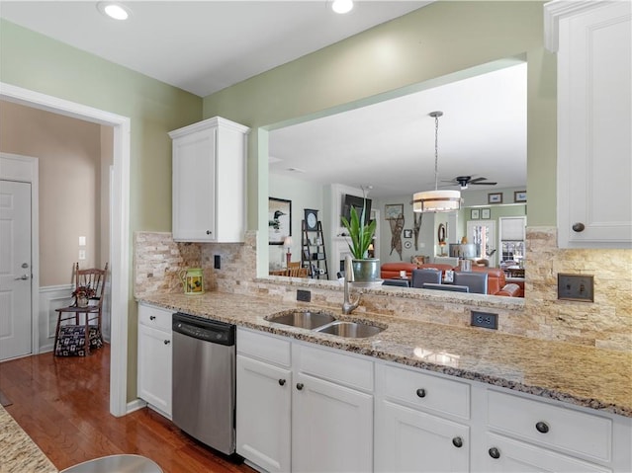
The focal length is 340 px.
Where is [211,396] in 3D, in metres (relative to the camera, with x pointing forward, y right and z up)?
(2.11, -0.65, -0.99)

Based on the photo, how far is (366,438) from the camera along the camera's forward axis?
152 cm

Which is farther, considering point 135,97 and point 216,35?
point 135,97

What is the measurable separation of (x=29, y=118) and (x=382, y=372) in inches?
185

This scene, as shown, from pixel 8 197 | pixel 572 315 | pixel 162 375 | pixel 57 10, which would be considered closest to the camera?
pixel 572 315

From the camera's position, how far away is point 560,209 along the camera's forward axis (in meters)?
1.32

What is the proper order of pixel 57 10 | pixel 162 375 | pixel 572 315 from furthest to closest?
pixel 162 375 > pixel 57 10 > pixel 572 315

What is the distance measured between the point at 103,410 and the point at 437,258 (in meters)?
9.03

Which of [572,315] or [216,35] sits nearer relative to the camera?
[572,315]

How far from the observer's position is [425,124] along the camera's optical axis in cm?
394

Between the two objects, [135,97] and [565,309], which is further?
[135,97]

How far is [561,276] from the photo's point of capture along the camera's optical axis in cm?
157

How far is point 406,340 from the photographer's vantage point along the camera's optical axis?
162 centimetres

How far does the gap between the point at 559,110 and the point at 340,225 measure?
714 cm

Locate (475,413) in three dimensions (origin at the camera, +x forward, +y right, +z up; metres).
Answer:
(1.26, 0.59, -0.65)

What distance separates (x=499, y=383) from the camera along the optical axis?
118 centimetres

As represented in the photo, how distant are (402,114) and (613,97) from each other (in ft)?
8.34

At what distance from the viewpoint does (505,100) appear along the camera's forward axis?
3272 millimetres

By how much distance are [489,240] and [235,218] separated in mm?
9427

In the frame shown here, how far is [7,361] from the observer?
142 inches

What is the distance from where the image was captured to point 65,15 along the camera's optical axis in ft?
6.75

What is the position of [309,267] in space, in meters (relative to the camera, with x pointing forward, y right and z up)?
(7.45, -0.15, -0.67)

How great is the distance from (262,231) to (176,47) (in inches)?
57.1
